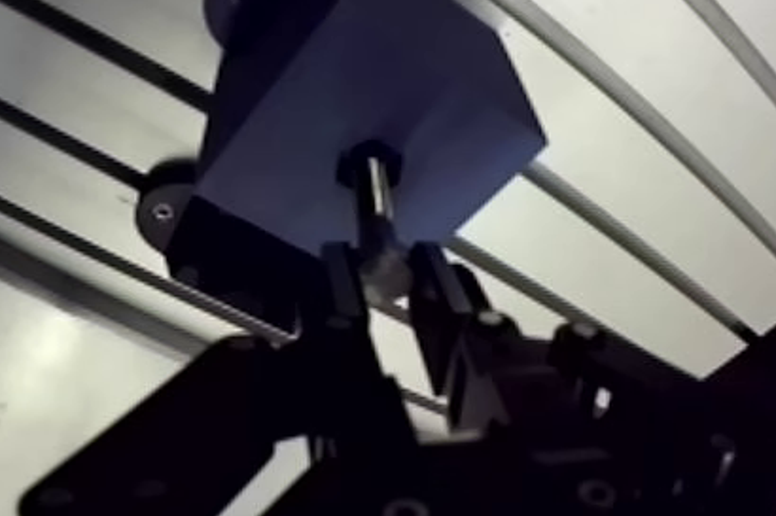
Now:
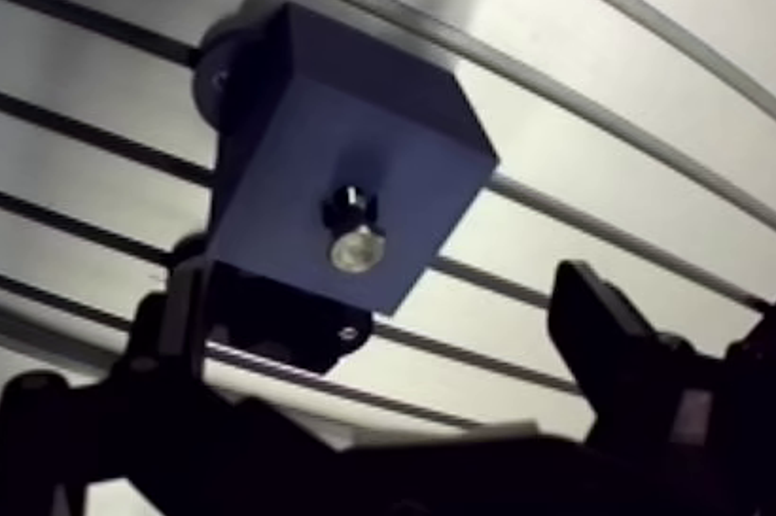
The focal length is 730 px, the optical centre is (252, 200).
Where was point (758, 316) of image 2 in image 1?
[741, 345]
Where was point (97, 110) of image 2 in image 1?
[93, 7]
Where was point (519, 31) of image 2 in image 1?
[577, 1]
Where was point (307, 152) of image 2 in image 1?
[335, 93]
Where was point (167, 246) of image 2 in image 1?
[143, 168]
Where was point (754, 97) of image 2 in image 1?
out of view
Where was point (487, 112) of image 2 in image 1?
[530, 83]
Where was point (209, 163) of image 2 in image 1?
[208, 83]
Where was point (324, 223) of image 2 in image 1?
[337, 178]
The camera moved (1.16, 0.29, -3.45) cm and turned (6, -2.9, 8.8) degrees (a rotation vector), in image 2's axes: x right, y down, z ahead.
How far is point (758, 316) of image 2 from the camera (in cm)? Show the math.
Same point in image 1: (741, 345)
Lens distortion: too large to triangulate
Estimated depth ~ 35.9 cm
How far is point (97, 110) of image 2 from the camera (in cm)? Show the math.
Same point in image 1: (93, 7)
Lens distortion: too large to triangulate
Estimated depth ~ 29.8 cm
